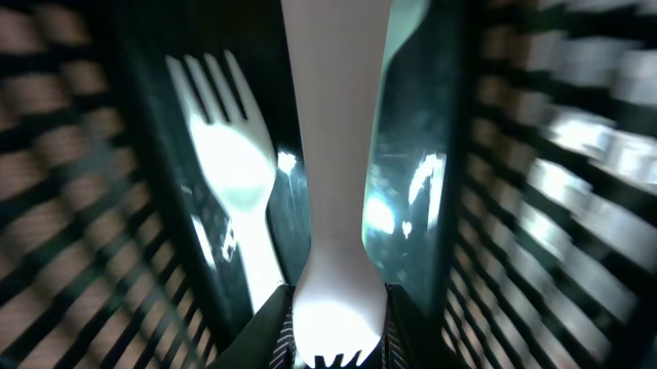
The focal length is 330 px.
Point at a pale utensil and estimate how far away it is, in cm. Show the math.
Pixel: (231, 141)
Opposite edges: (208, 185), (275, 162)
Apparent size = √((275 − 208)² + (185 − 162)²) = 71 px
Actual size ≈ 2.7 cm
Depth = focal length × actual size ÷ apparent size = 330 × 2.7 ÷ 71 = 12.5 cm
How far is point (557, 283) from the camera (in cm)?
7.8
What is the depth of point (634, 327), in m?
0.060
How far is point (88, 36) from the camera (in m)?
0.086
